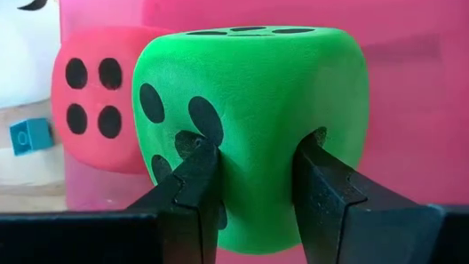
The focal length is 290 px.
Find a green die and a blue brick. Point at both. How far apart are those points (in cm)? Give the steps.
Green die: at (253, 86), depth ≈ 8.5 cm
Blue brick: at (30, 131), depth ≈ 28.1 cm
Gap in the image plane ≈ 20.6 cm
Depth gap = 28.1 − 8.5 = 19.6 cm
Distance = √(gap in the image plane² + depth gap²) = √(20.6² + 19.6²) = 28.4 cm
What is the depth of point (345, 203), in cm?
6.1
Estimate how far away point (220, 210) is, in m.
0.096
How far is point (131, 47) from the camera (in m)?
0.153
